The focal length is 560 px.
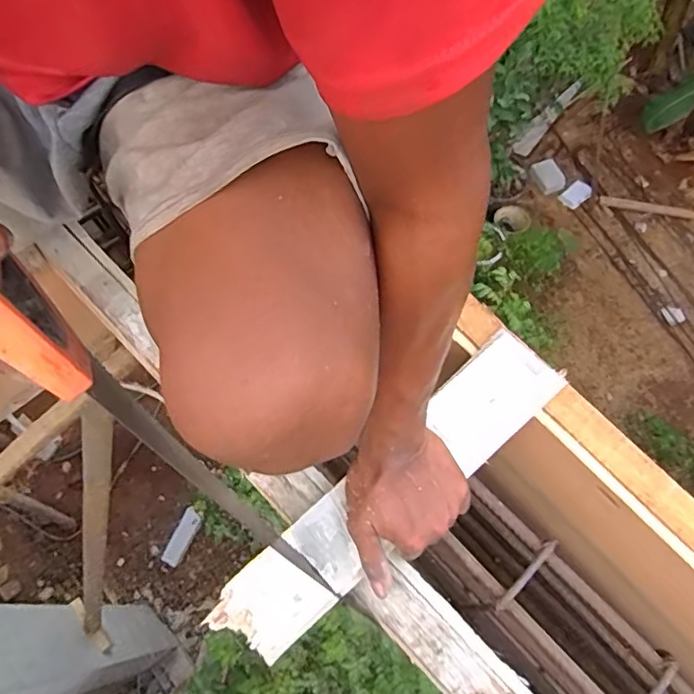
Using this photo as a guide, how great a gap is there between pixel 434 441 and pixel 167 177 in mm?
322

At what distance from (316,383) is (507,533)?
1.568ft

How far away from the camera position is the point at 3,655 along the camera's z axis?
1584mm

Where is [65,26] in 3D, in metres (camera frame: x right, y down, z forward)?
(-0.125, -0.142, 0.249)

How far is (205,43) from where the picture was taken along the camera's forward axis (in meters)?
0.269

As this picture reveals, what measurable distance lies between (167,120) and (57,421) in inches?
35.54

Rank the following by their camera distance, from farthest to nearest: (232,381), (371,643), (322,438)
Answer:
(371,643) > (322,438) > (232,381)

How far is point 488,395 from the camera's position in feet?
1.759

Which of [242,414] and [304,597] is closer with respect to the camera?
[242,414]

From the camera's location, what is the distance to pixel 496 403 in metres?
0.535

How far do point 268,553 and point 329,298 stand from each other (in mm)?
330

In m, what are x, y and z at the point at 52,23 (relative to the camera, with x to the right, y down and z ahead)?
(-0.129, -0.142, 0.246)

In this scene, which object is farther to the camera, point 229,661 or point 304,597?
point 229,661

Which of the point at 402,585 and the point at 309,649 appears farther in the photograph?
the point at 309,649

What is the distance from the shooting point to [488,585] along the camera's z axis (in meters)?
0.576

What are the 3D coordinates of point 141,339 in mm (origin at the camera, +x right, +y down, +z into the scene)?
(-228, -8, 621)

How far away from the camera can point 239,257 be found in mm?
265

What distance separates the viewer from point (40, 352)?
306mm

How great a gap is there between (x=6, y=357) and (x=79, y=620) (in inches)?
96.65

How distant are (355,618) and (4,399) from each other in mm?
995

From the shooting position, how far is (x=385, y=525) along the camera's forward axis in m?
0.488

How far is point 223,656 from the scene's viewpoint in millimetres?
1577

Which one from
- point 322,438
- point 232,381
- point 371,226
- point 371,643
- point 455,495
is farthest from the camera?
point 371,643
